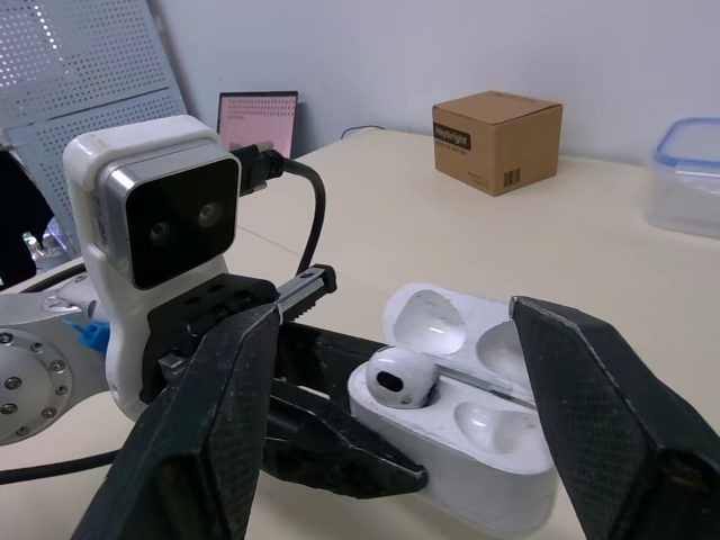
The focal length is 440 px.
Question: What's the camera's distance to the open case located at (450, 451)?
A. 92mm B. 51mm C. 28mm
Answer: A

Question: The protruding earbud located at (399, 377) — depth?
A. 101mm B. 740mm C. 381mm D. 196mm
Answer: A

Question: How far are the protruding earbud located at (399, 377) and the spot at pixel (410, 298) from each other?
A. 27mm B. 13mm C. 113mm D. 55mm
Answer: A

Question: Find the distance between the spot at pixel (423, 377) and the camera.
A. 200mm B. 101mm C. 395mm D. 51mm
Answer: B

Question: Am I right that the spot at pixel (394, 362) is closer to the camera than the spot at pixel (43, 56), or not?
A. Yes B. No
Answer: A

